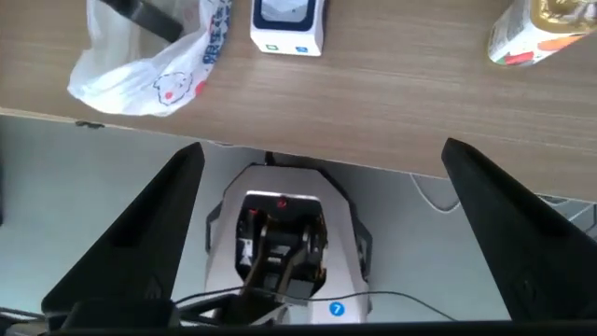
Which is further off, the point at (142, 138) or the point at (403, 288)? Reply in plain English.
It's the point at (142, 138).
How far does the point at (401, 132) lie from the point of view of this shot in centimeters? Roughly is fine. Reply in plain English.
I'd estimate 41 centimeters.
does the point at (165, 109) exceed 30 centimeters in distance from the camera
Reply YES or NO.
YES
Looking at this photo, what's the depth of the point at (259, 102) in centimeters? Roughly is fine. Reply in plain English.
Around 47 centimeters.
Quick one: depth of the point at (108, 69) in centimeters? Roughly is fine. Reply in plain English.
The point at (108, 69) sits about 48 centimeters away.
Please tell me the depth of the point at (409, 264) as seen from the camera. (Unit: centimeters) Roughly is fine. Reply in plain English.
About 114 centimeters.
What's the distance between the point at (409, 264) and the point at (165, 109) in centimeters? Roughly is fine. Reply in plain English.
My estimate is 103 centimeters.
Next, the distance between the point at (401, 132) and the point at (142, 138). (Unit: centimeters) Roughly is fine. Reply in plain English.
roughly 127 centimeters
